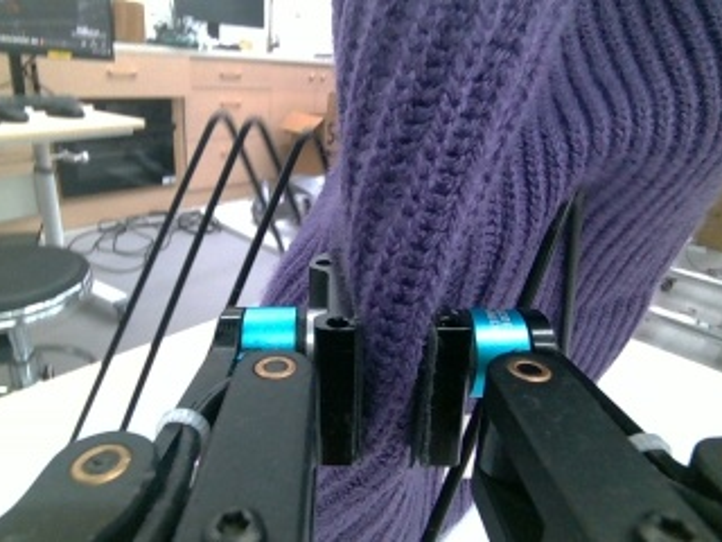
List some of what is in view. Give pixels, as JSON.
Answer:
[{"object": "purple knit", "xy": [477, 170]}]

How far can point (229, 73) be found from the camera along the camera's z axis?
2684 mm

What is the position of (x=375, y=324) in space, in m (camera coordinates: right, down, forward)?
(0.002, 0.009, 0.087)

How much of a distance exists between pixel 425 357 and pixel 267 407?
33mm

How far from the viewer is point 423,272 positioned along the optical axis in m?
0.083

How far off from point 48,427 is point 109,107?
7.881 ft

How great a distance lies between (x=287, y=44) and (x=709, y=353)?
9.884ft

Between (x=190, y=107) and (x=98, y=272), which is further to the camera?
(x=190, y=107)

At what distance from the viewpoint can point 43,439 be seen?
26.1cm

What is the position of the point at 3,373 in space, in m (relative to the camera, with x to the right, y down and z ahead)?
(-0.954, 0.274, 1.232)

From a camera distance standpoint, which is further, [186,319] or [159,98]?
[159,98]

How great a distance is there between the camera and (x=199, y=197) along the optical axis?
110.08 inches

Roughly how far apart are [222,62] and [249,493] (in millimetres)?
2933

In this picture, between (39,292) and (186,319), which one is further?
(186,319)

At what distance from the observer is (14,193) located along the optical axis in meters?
1.550

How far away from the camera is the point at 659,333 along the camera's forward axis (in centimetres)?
183.8

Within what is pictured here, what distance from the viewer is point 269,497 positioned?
0.050 metres

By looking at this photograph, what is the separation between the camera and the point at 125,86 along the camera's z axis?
2.243 metres
